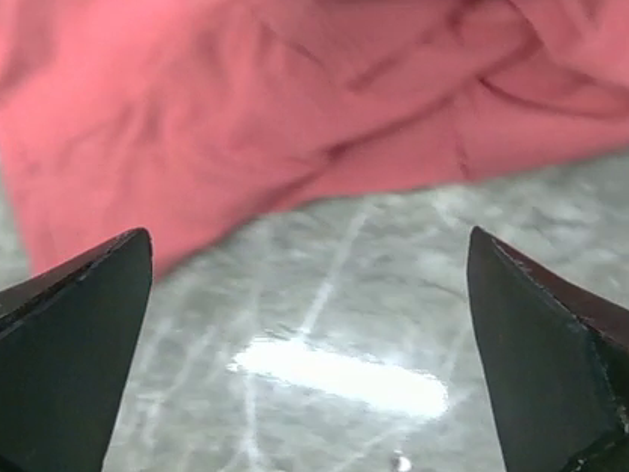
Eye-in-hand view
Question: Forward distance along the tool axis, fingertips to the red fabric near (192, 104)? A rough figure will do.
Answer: 18 cm

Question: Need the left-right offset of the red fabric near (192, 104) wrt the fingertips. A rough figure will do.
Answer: 8 cm to the left

